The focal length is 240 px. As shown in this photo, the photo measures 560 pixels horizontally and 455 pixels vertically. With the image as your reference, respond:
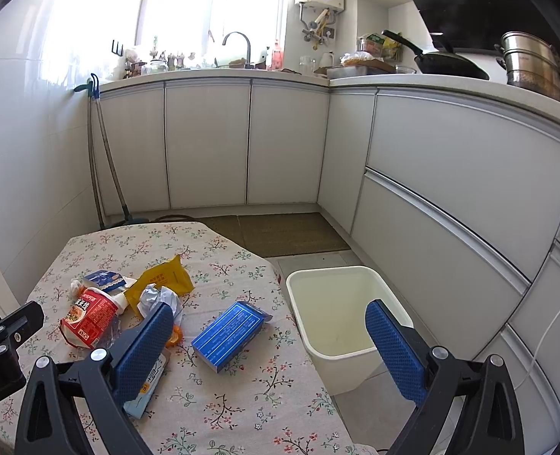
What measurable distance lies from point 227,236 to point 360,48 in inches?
56.30

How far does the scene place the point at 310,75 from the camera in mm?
1328

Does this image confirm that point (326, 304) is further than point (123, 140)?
No

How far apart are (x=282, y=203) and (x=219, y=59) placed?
102.7 centimetres

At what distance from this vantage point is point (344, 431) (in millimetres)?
214

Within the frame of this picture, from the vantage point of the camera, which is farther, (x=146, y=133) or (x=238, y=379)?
(x=146, y=133)

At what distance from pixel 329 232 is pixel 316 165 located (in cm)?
37.1

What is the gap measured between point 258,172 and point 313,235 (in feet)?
1.41

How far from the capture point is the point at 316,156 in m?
1.23

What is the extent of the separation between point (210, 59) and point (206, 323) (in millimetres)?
1702

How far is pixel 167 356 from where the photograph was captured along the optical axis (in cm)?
27.9

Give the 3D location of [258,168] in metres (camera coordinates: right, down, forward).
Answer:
(-0.107, -0.304, 1.186)

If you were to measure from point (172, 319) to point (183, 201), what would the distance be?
116.3 cm

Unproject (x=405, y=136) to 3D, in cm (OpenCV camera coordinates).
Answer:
(41.0, -29.9, 65.0)

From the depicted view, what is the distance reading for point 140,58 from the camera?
111.4cm

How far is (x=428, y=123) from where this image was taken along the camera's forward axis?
54.3 cm

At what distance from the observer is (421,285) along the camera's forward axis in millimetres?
620

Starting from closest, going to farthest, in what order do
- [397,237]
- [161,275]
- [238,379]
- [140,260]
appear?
[238,379] < [161,275] < [140,260] < [397,237]

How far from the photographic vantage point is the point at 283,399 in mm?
259

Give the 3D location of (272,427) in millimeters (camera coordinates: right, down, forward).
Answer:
(-6, 254, 220)

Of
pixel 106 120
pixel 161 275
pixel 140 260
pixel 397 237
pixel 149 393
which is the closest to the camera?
pixel 149 393

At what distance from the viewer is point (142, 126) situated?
2.981ft

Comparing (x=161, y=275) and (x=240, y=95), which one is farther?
(x=240, y=95)
